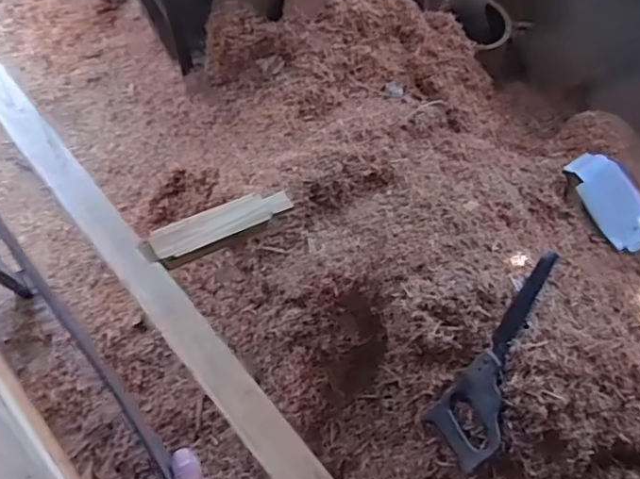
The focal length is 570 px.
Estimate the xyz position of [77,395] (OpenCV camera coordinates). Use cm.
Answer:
(-48.7, 31.8, 123.7)

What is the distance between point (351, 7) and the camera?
116.8 cm

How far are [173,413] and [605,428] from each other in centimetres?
75.9

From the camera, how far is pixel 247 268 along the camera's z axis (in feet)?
3.464

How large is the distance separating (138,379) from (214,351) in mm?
512

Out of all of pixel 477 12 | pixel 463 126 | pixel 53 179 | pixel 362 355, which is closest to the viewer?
pixel 53 179

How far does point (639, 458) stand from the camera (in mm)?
862

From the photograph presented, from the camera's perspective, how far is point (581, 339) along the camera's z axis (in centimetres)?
86.7

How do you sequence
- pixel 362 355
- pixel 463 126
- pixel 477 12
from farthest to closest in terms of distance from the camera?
pixel 477 12, pixel 463 126, pixel 362 355

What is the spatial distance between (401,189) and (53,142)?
54.7 cm

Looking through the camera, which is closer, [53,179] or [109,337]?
[53,179]

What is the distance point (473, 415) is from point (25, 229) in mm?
1103

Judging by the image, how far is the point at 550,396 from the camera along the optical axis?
0.824 metres

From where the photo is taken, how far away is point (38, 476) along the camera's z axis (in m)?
0.685

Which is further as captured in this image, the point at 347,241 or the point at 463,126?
the point at 463,126

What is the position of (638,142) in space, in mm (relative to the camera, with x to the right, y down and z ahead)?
(683, -207, 1142)

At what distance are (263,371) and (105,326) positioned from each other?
403 mm

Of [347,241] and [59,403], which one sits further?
[59,403]

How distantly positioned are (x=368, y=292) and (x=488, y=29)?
80.6 cm

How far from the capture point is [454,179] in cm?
98.2

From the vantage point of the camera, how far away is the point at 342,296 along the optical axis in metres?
0.946

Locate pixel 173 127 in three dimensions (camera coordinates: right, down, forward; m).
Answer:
(-0.334, -0.262, 1.361)

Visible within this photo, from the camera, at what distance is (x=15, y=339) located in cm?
131.7
